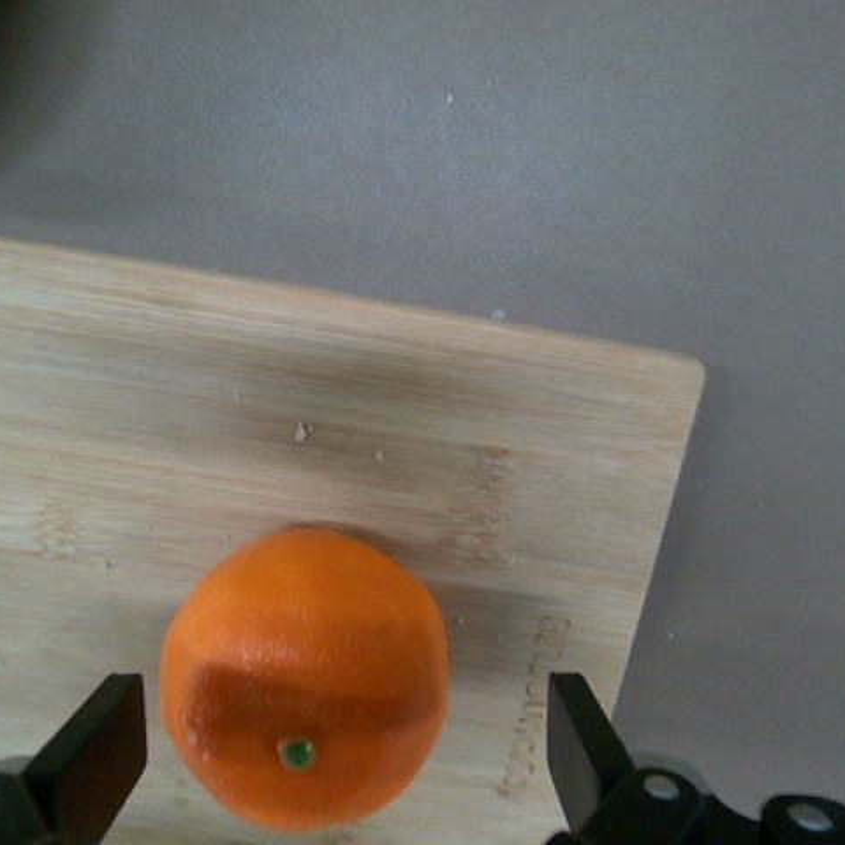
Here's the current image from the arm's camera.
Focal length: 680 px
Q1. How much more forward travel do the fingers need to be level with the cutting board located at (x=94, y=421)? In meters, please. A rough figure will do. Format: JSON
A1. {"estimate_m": 0.04}

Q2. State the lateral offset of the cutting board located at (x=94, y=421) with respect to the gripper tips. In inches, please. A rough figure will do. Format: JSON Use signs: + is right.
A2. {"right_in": -3}

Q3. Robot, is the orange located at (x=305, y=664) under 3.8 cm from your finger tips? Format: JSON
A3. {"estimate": true}

